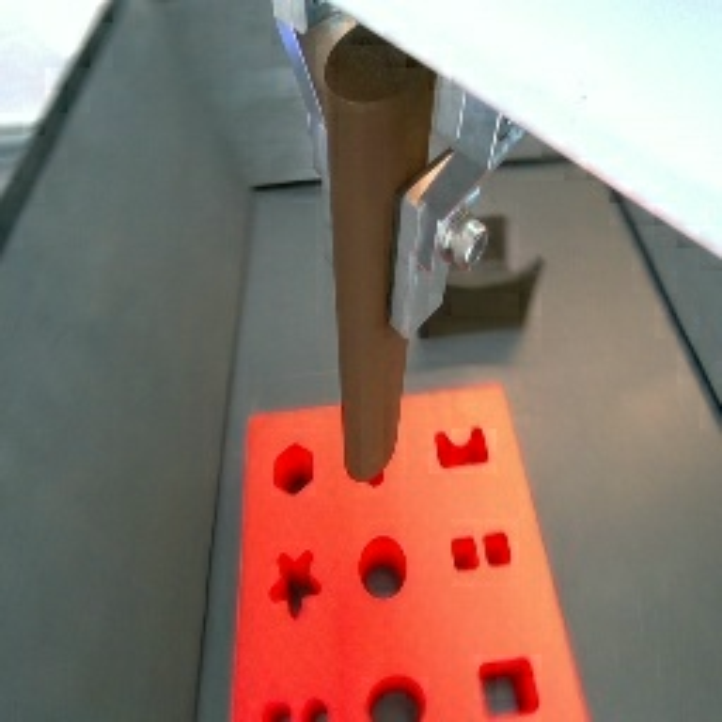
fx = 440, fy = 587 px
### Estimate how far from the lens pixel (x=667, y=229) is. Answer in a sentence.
That's 52.6 centimeters.

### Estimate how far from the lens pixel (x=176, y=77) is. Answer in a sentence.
That's 57.3 centimeters.

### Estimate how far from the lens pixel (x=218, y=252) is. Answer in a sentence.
That's 52.6 centimeters.

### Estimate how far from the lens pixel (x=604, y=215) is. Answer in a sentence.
That's 56.8 centimeters.

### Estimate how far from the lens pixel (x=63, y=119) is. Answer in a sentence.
That's 42.2 centimeters.

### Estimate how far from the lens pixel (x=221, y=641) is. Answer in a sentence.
That's 35.6 centimeters.

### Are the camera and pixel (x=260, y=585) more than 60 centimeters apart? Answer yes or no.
no

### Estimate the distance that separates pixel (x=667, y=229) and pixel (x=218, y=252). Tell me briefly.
roughly 53.9 centimeters

